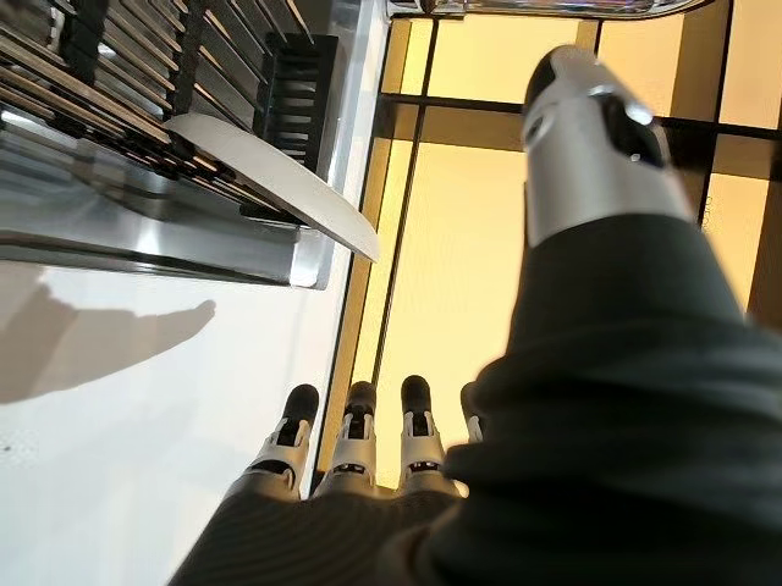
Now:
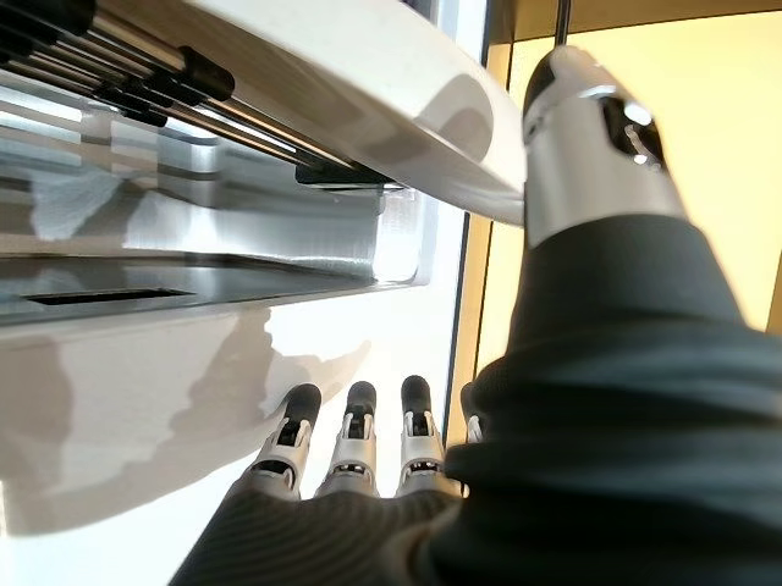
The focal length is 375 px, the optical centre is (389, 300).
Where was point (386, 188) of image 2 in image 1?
[302, 227]
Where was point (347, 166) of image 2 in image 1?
[277, 211]
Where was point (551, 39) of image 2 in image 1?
[411, 144]
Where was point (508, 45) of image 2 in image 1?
[389, 141]
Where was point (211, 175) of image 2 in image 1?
[163, 195]
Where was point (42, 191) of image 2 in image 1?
[40, 195]
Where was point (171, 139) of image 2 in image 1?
[136, 167]
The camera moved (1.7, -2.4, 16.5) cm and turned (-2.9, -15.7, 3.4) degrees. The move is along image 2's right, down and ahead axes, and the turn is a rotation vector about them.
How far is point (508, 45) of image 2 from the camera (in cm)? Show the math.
Same point in image 1: (389, 141)
Lens distortion: small
Without the rotation = (389, 141) rotated by (2.9, 15.7, -3.4) degrees = (485, 109)
Shift in y = 109 - 45 = 64 px
Pixels from centre = 109 - 300 = -191 px
Depth = (focal length * move down - pixels from centre * move ahead) / shift = (375 * (-2.4) - (-191) * 16.5) / 64 = (-900 - (-3151.5)) / 64 = 2251.5 / 64 = 35.2 cm
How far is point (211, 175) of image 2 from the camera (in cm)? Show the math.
Same point in image 1: (163, 195)
Lens distortion: small
Without the rotation = (163, 195) rotated by (2.9, 15.7, -3.4) degrees = (278, 197)
Shift in x = 278 - 211 = 67 px
Pixels from centre = 278 - 389 = -111 px
Depth = (focal length * move right - pixels from centre * move ahead) / shift = (375 * 1.7 - (-111) * 16.5) / 67 = (637.5 - (-1831.5)) / 67 = 2469 / 67 = 36.9 cm
